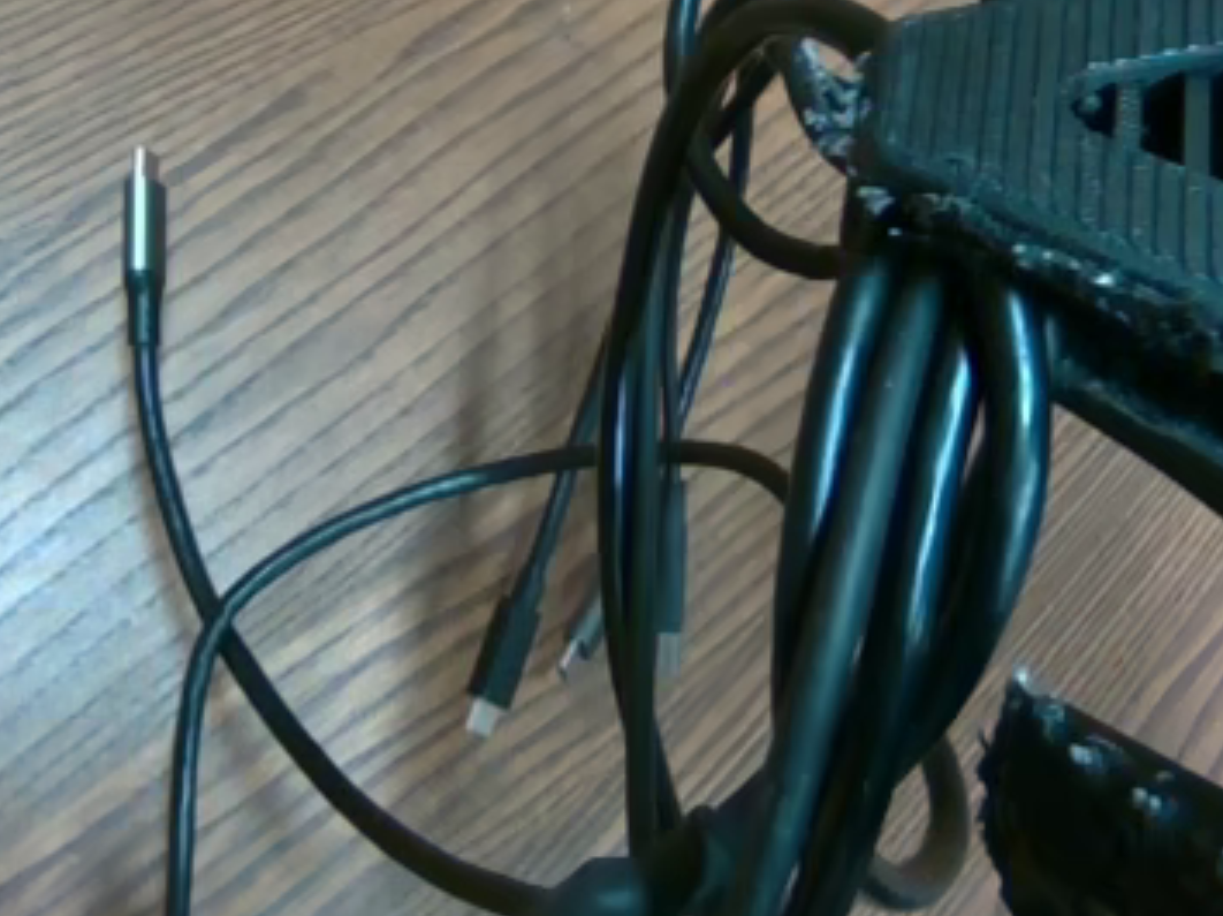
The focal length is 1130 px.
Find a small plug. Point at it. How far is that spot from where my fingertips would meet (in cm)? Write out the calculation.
Where the fingertips would meet: pixel (451, 744), depth ≈ 9.5 cm
Small plug: pixel (502, 658), depth ≈ 27.5 cm
Forward = object depth - fingertip depth = 27.5 - 9.5 = 18.0 cm
Right of the fingertips ≈ 1.1 cm
Down from the fingertips ≈ 4.2 cm
Distance = sqrt(forward^2 + right^2 + down^2) = sqrt(18.0^2 + 1.1^2 + 4.2^2) = 18.5 cm
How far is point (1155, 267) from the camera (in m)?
0.08
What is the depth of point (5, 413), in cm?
26.1
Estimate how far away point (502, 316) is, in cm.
30.7
